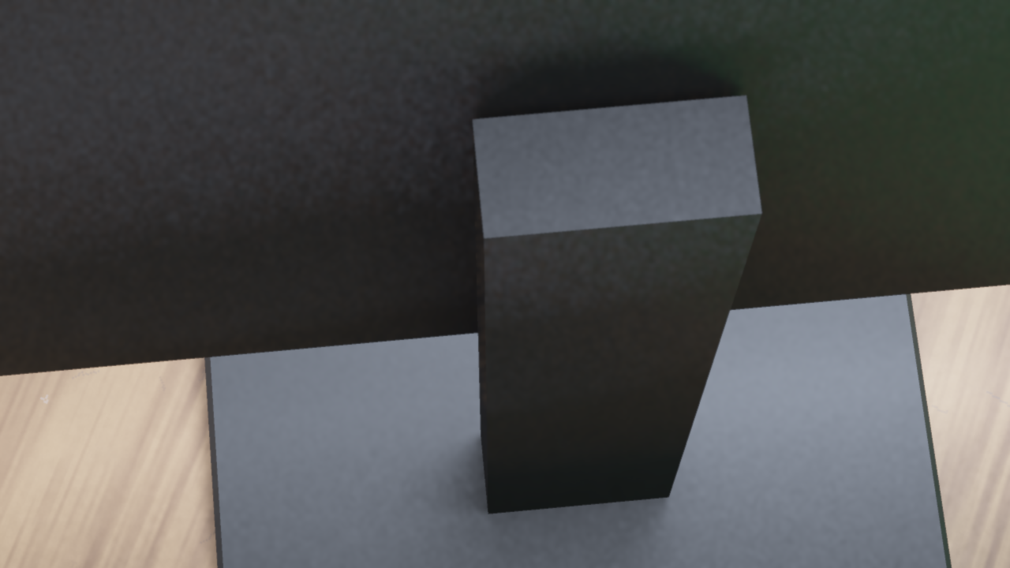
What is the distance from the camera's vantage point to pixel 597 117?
0.489m

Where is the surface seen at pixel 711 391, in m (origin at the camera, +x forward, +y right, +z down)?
(0.751, 0.063, 0.033)

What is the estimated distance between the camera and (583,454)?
26.51 inches

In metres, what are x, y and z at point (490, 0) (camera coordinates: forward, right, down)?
(0.437, -0.003, -0.051)

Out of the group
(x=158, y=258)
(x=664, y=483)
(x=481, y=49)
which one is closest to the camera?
(x=481, y=49)

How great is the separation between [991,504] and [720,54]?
320 millimetres

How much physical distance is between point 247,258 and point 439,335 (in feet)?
0.298

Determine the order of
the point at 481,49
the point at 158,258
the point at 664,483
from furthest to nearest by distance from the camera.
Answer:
the point at 664,483 > the point at 158,258 > the point at 481,49

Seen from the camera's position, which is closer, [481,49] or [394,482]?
[481,49]

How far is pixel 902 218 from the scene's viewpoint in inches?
22.96

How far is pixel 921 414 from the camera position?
2.458ft

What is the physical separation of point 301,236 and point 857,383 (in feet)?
0.835

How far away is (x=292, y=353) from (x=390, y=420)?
0.037 metres

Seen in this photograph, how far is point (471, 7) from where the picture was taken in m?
0.439

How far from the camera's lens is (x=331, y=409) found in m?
0.749

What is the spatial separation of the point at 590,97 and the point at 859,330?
0.290m

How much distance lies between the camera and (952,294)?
0.771 m

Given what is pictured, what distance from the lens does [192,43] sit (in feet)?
1.452

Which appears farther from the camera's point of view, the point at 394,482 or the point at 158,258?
the point at 394,482

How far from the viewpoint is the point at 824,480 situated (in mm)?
743

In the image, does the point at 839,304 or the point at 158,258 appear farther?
the point at 839,304

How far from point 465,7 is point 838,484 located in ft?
1.119

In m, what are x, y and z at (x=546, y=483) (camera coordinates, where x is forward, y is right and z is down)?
(0.705, 0.012, 0.057)
